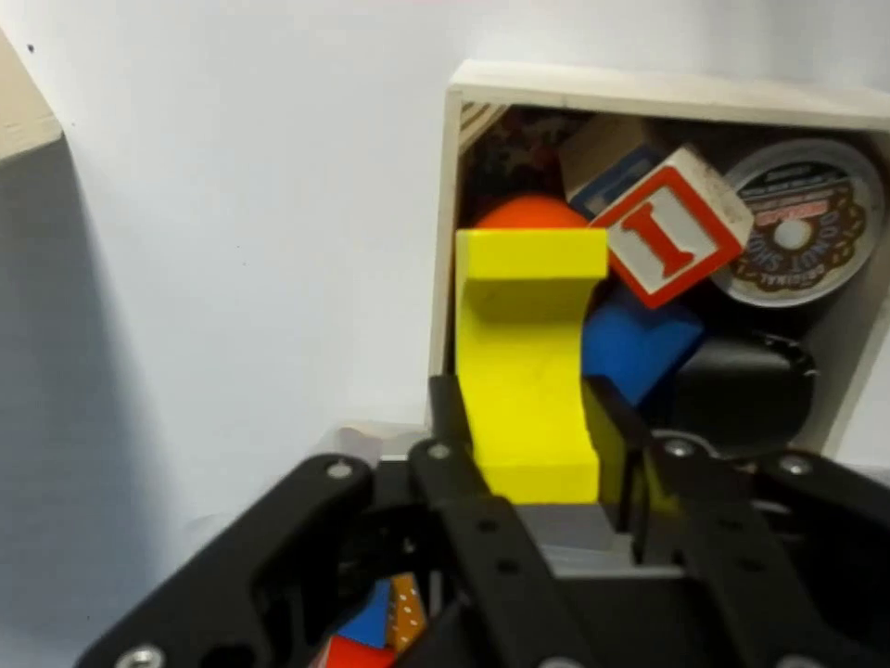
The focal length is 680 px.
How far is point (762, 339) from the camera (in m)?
0.21
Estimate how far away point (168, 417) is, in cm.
32.9
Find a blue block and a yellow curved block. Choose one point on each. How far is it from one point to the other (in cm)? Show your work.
Blue block: at (634, 344), depth ≈ 20.6 cm
Yellow curved block: at (527, 344), depth ≈ 16.9 cm
Difference in the image plane ≈ 3.9 cm
Depth difference = 20.6 − 16.9 = 3.7 cm
Straight-line distance = √(difference in the image plane² + depth difference²) = √(3.9² + 3.7²) = 5.4 cm
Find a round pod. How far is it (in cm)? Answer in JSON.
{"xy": [796, 223], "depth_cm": 19.6}
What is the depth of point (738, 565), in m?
0.09
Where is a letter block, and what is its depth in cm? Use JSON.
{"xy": [662, 236], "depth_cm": 18.3}
